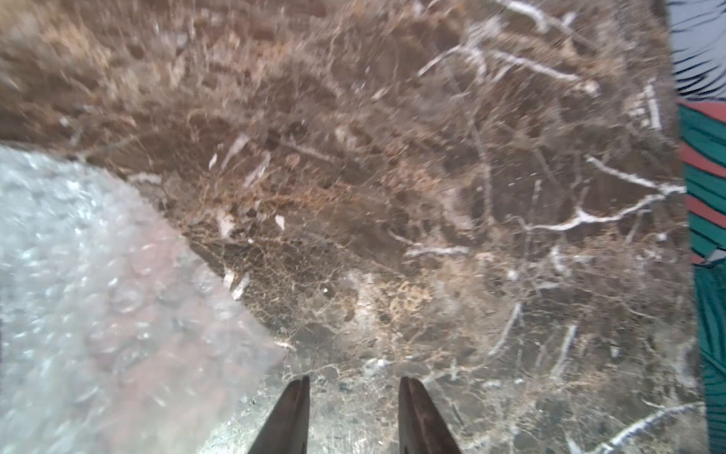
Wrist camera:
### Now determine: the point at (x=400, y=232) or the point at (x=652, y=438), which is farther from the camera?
The point at (x=652, y=438)

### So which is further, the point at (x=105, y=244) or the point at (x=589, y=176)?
The point at (x=589, y=176)

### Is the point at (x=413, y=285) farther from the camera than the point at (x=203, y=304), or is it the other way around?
The point at (x=413, y=285)

